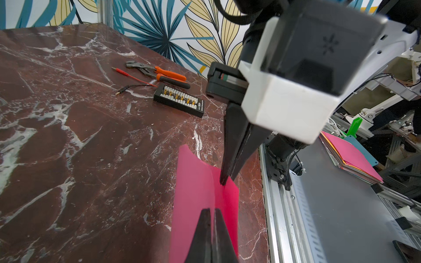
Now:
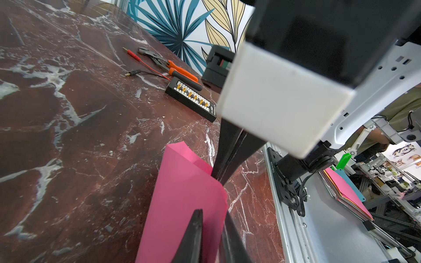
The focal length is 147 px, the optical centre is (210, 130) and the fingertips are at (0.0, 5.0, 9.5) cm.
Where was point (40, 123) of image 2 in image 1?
[55, 154]
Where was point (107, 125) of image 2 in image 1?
[104, 143]
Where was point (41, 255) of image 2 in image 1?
[70, 239]
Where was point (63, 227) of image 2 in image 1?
[81, 222]
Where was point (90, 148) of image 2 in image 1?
[93, 165]
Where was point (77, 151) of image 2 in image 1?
[84, 169]
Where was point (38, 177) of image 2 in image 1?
[60, 191]
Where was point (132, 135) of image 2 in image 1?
[124, 147]
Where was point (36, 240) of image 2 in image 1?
[66, 231]
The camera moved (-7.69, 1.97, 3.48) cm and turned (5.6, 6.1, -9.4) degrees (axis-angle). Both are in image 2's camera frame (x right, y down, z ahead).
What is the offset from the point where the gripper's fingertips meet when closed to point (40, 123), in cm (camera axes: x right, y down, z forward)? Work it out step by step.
In image 1: (55, 154)
Lens distortion: small
With the camera's turn undone = (55, 154) rotated by (-5.6, -6.1, 9.4) degrees = (12, 142)
Shift in x = 12 - 40 = -28 px
Pixels from centre = 12 - 210 = -198 px
Depth = (focal length · move right - pixels from centre · move ahead) / shift = (147 · (-7.69) - (-198) · 3.48) / (-28) = (-1130.43 - (-689.04)) / (-28) = -441.39 / (-28) = 15.8 cm
Right of the camera = (x - centre x) · depth / focal length = (40 - 210) · 15.8 / 147 = -18.3 cm
Down from the camera = (y - centre y) · depth / focal length = (123 - 130) · 15.8 / 147 = -0.8 cm
From the fingertips = (right, down, depth) - fingertips = (-18.3, -0.8, 15.8) - (0.0, 5.0, 9.5) = (-18.3, -5.8, 6.3) cm
Between the fingers? no
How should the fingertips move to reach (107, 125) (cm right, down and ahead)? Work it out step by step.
In image 1: (104, 143)
Lens distortion: small
With the camera's turn undone = (104, 143) rotated by (-5.6, -6.1, 9.4) degrees = (75, 139)
Shift in x = 75 - 107 = -32 px
Pixels from centre = 75 - 210 = -135 px
Depth = (focal length · move right - pixels from centre · move ahead) / shift = (147 · (-7.69) - (-135) · 3.48) / (-32) = (-1130.43 - (-469.8)) / (-32) = -660.63 / (-32) = 20.6 cm
Right of the camera = (x - centre x) · depth / focal length = (107 - 210) · 20.6 / 147 = -14.4 cm
Down from the camera = (y - centre y) · depth / focal length = (125 - 130) · 20.6 / 147 = -0.7 cm
From the fingertips = (right, down, depth) - fingertips = (-14.4, -0.7, 20.6) - (0.0, 5.0, 9.5) = (-14.4, -5.7, 11.1) cm
Between the fingers? no
